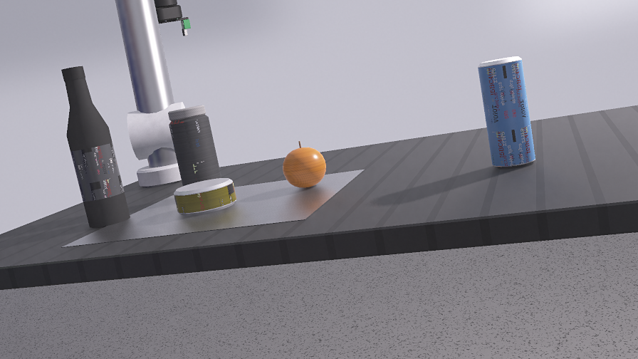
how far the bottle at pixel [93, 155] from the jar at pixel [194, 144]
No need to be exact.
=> Somewhere around 15 centimeters.
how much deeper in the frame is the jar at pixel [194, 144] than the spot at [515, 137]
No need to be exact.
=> It's 22 centimeters deeper.
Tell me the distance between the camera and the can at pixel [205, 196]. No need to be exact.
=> About 92 centimeters from the camera.
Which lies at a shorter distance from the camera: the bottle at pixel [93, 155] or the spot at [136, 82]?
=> The bottle at pixel [93, 155], by the look of it.
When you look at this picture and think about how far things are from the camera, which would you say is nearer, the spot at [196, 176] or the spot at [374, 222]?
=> The nearer one is the spot at [374, 222].
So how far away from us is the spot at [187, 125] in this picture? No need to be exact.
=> Roughly 104 centimeters.
